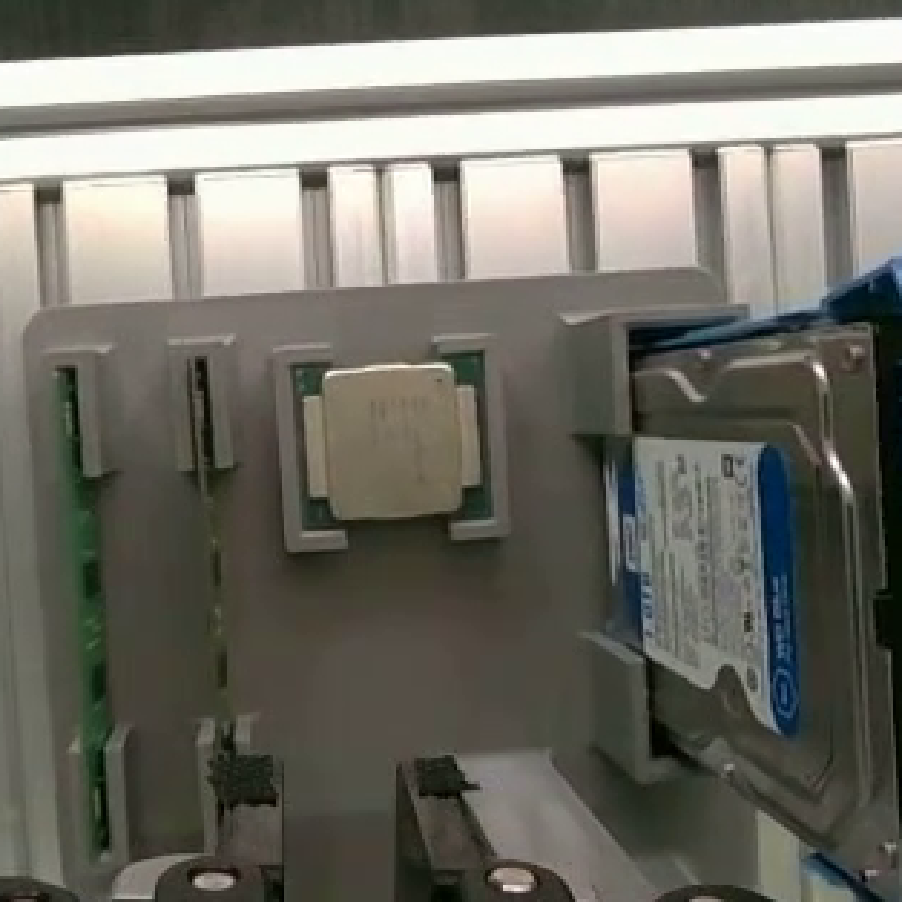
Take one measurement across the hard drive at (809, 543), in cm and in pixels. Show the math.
True size ≈ 10.1 cm
Opposite edges: (802, 325), (820, 851)
Size in pixels = √((820 - 802)² + (851 - 325)²) = 526 px
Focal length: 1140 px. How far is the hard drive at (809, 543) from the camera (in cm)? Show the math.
Distance = focal length × true size / size in pixels = 1140 × 10.1 / 526 = 21.9 cm
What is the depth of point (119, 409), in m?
0.333
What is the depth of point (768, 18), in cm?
120.9
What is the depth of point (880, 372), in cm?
19.0
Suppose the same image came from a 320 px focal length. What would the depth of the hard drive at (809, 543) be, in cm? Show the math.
Distance = focal length × true size / size in pixels = 320 × 10.1 / 526 = 6.1 cm
